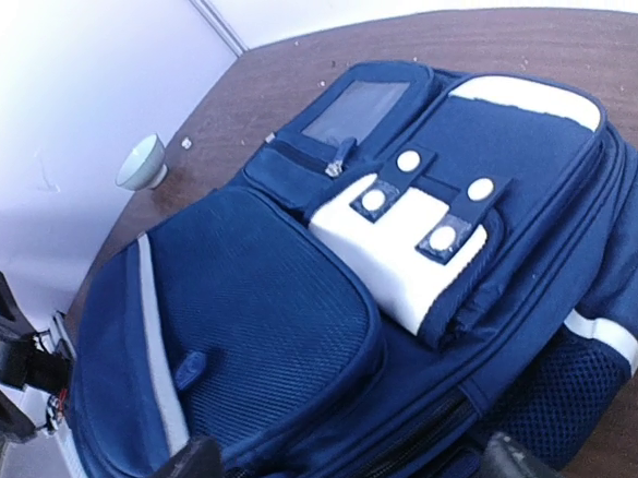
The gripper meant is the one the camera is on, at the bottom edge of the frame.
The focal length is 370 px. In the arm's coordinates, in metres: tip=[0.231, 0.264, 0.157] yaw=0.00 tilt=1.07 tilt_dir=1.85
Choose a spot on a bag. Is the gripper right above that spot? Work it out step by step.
Bag: at (432, 270)
Where the gripper would land: (412, 461)
Error right in the image ≈ 0.018 m
Error up in the image ≈ 0.085 m
Image right, in the arm's axes = (cos(yaw), sin(yaw)) = (cos(0.00), sin(0.00)) = (1.000, 0.000)
Image up, in the arm's axes = (-sin(yaw), cos(yaw)) = (0.000, 1.000)
Move = error right * image right + error up * image up = 0.018 * (1.000, 0.000) + 0.085 * (0.000, 1.000) = (0.018, 0.085) m
New position = tip + move = (0.231, 0.264) + (0.018, 0.085) = (0.249, 0.349) m
Distance to move = sqrt(0.018^2 + 0.085^2) = 0.087 m
Lined up (within 0.02 m)? 0.087 >= 0.02, so no
